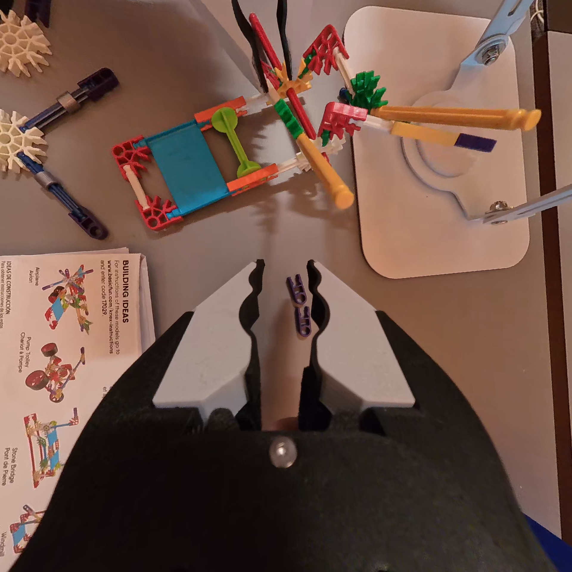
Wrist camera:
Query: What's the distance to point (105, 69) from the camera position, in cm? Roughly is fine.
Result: Maybe 16 centimetres.
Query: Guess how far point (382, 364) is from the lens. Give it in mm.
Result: 73 millimetres, roughly.
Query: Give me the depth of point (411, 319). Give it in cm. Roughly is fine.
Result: About 21 centimetres from the camera.
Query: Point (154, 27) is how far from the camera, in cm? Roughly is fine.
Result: Its depth is about 17 centimetres.
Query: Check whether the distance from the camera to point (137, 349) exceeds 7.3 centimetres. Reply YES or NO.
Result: YES
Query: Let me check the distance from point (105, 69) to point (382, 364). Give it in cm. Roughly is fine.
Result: About 25 centimetres, straight-line.
